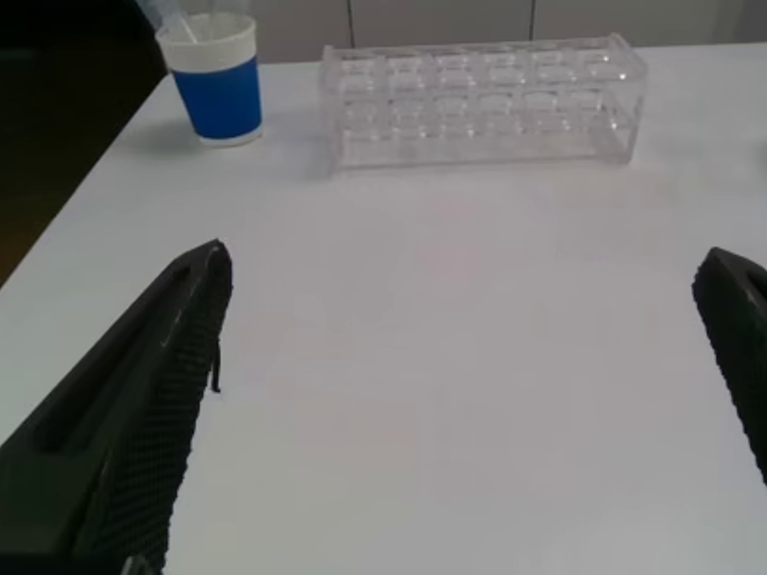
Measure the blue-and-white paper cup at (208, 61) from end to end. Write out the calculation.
Real size ≈ 10.7 cm
Endpoints: (205, 14), (214, 145)
Size in pixels = sqrt((214 - 205)^2 + (145 - 14)^2) = 131 px
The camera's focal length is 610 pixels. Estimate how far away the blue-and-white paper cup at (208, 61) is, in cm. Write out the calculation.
Distance from the camera = focal length * real size / size in pixels = 610 * 10.7 / 131 = 49.8 cm
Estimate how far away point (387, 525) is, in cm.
26.0
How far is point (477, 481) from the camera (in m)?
0.273
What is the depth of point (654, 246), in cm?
39.4
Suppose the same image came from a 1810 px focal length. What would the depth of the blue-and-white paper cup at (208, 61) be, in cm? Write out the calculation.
Distance from the camera = focal length * real size / size in pixels = 1810 * 10.7 / 131 = 147.8 cm
